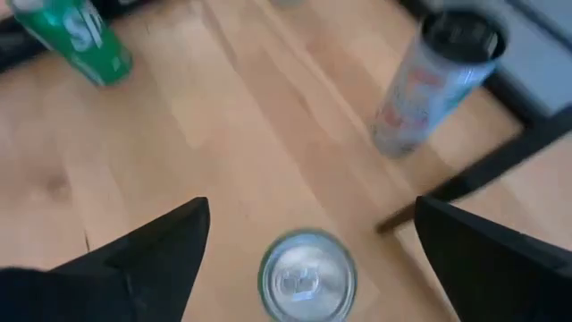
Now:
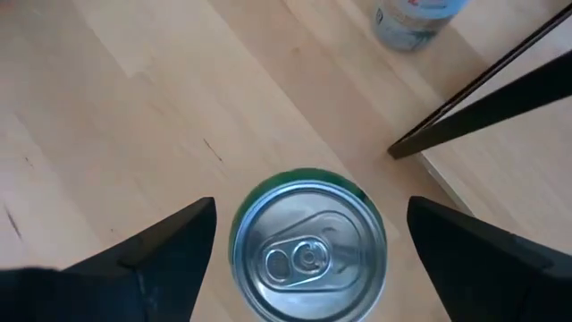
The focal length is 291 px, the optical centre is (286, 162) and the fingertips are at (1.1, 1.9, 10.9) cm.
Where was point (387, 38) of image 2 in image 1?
[381, 145]
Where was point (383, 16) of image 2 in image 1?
[377, 130]
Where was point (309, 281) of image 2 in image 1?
[305, 293]
